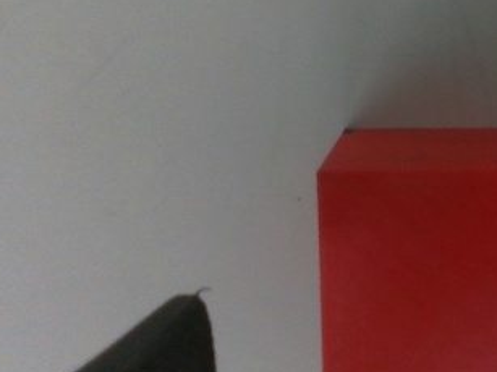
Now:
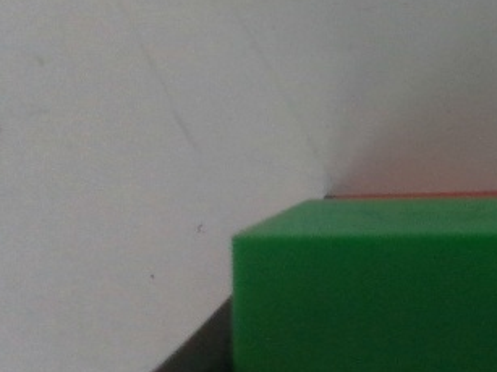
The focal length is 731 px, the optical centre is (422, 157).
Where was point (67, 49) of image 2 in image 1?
out of view
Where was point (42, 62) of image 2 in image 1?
out of view
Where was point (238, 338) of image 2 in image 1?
on the gripper
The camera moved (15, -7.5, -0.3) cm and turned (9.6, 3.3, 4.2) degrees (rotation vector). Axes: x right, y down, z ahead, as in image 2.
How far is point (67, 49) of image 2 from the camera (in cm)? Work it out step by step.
In image 1: out of view, so can't triangulate
Depth by eye ≈ 18.2 cm
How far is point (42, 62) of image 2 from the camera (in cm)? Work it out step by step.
In image 1: out of view, so can't triangulate
Depth by eye ≈ 18.2 cm
